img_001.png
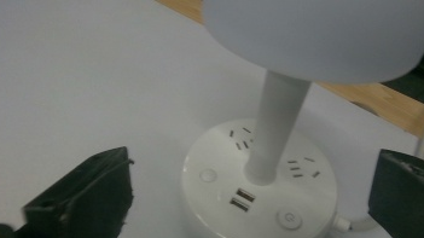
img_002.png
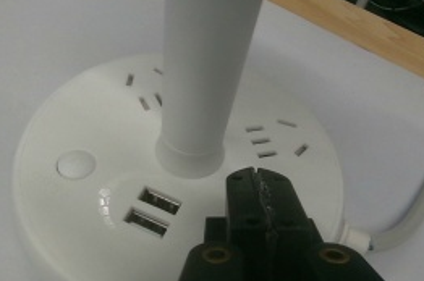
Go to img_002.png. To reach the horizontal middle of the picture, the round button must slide right.
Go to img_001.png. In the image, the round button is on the right.
